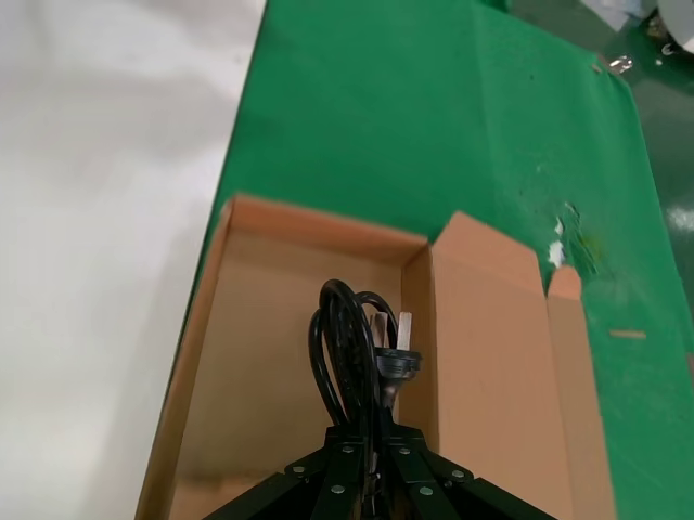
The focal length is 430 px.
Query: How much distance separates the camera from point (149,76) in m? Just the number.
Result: 0.403
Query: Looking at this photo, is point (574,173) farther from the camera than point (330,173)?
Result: yes
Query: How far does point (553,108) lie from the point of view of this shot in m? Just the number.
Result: 0.602
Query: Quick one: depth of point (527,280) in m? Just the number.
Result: 0.438
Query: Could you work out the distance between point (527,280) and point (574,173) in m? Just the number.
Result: 0.212
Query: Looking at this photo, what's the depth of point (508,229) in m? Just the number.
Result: 0.480
